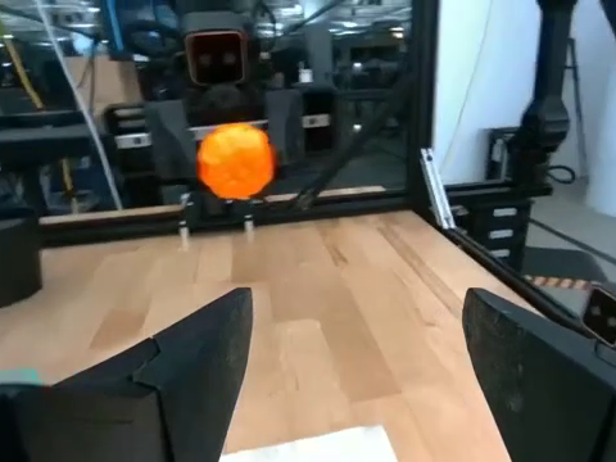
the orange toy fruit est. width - 5.0 cm
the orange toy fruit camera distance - 27.4 cm
